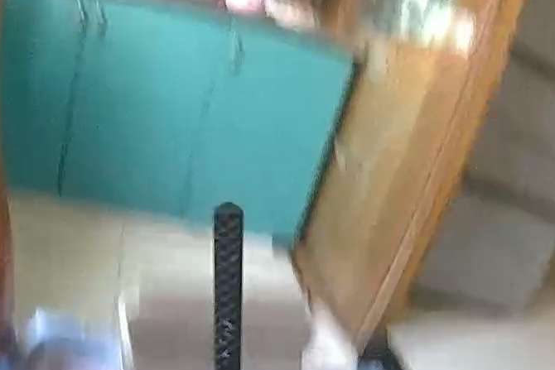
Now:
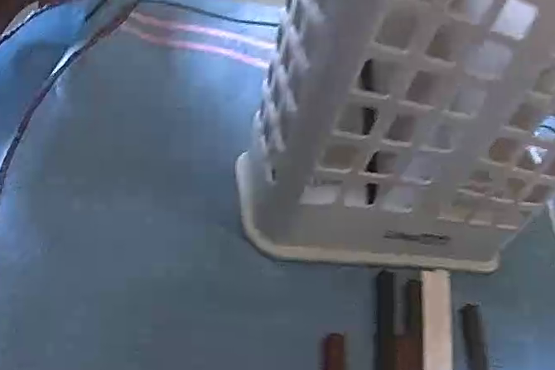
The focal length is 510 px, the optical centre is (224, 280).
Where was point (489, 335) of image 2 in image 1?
out of view
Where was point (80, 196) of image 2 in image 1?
out of view
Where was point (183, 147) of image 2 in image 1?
out of view
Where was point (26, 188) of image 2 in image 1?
out of view
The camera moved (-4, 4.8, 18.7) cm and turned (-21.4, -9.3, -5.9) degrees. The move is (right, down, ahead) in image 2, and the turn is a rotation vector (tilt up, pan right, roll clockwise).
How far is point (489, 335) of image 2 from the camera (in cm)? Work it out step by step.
Match in image 1: out of view, so can't triangulate
Estimated depth ≈ 20.7 cm
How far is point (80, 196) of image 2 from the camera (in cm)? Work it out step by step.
Match in image 1: out of view, so can't triangulate
Estimated depth ≈ 19.2 cm
